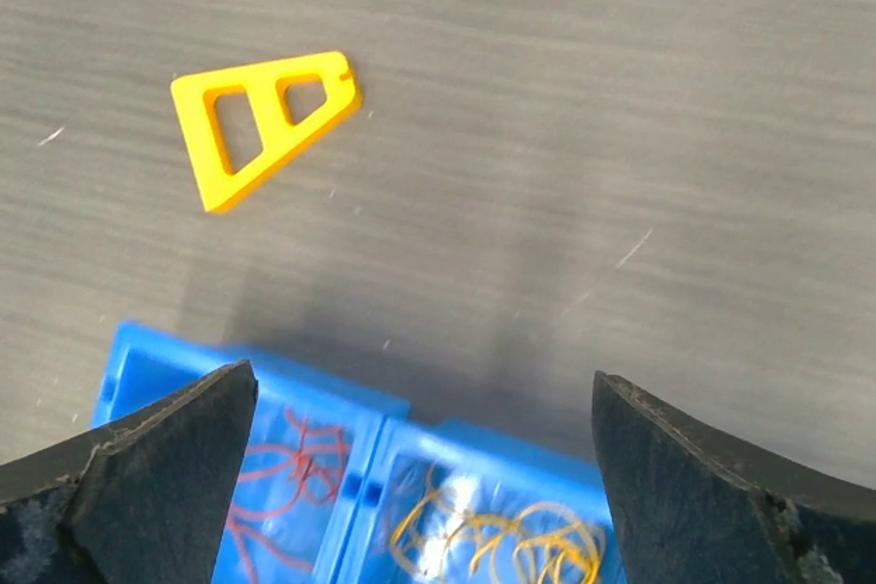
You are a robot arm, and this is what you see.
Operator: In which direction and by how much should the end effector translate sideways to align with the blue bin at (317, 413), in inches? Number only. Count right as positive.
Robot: -2.0
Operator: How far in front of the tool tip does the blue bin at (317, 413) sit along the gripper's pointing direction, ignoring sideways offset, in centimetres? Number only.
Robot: 6.6
